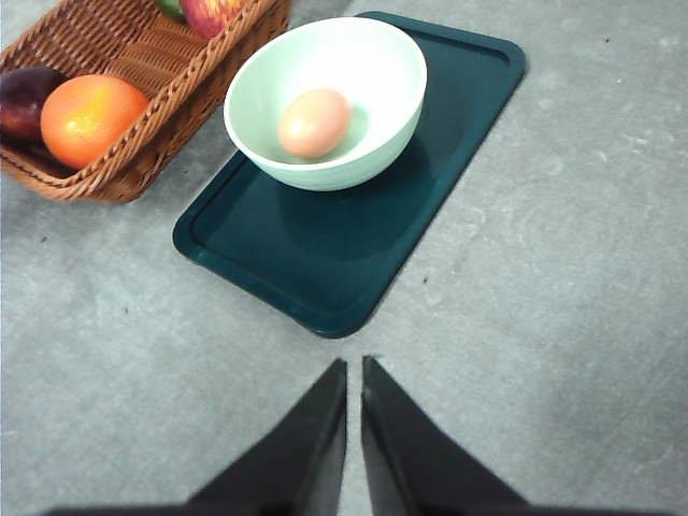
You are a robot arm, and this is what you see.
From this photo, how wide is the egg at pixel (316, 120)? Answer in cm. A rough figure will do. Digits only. 6
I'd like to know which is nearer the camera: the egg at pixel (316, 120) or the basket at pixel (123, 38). egg
